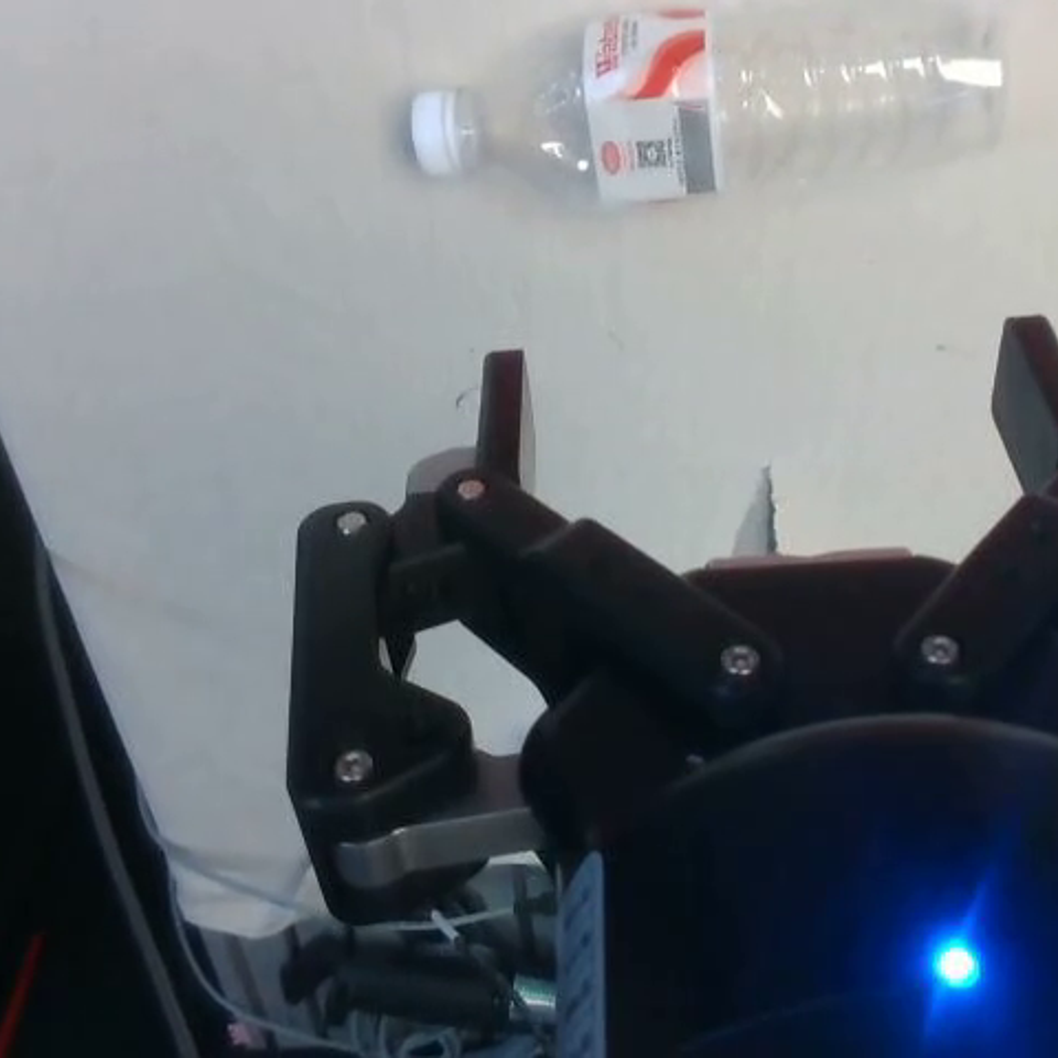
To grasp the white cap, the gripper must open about 2.5 cm.
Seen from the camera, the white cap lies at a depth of 52.6 cm.
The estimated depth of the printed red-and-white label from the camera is 49.6 cm.
